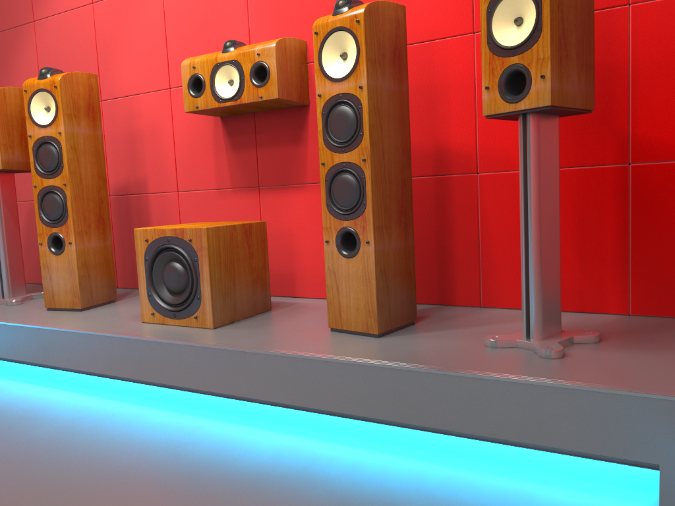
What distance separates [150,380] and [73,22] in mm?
2168

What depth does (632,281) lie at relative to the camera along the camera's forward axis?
1932 millimetres

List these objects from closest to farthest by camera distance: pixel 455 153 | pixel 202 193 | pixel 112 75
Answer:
1. pixel 455 153
2. pixel 202 193
3. pixel 112 75

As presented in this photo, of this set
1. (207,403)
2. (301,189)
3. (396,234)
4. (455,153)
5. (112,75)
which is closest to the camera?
(396,234)

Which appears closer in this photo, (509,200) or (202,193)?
(509,200)

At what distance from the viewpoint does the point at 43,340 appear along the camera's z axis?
2.25 meters

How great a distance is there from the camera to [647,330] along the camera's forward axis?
1.75 m

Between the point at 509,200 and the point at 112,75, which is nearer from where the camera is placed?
the point at 509,200

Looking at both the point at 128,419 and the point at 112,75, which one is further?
the point at 112,75

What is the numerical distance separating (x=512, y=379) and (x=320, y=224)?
1306 mm

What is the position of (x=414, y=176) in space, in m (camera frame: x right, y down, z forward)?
(0.30, -0.30, 2.27)

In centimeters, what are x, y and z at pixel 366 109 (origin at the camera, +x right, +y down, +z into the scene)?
(9, -43, 174)

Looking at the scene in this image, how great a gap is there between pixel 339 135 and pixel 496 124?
2.09 ft

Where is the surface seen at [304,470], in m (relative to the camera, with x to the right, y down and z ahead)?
(-0.08, 0.56, 1.50)

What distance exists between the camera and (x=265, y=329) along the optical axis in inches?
79.3

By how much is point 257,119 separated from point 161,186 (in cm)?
68

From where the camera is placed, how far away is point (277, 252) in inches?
104

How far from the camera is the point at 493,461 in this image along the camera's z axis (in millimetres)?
1496

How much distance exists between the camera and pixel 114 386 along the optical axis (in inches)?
89.5

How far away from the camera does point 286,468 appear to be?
1.52 metres

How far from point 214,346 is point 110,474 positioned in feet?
1.50

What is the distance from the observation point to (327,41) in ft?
5.94

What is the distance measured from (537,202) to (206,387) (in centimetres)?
114
